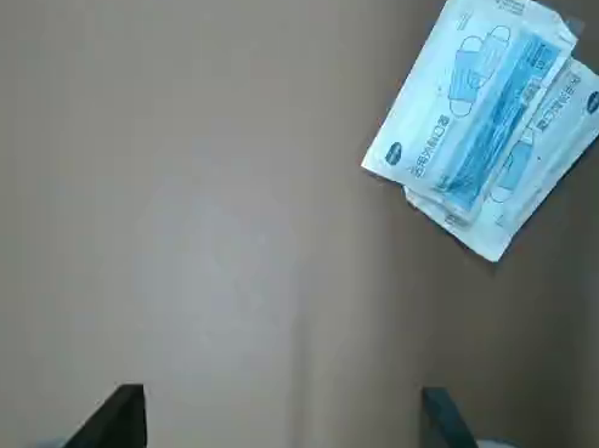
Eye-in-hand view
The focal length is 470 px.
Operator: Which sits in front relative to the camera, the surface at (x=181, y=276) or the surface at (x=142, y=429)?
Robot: The surface at (x=142, y=429).
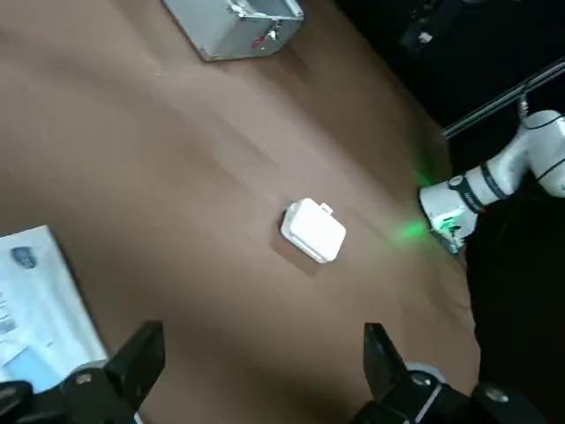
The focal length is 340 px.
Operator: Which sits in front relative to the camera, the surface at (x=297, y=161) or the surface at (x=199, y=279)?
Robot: The surface at (x=199, y=279).
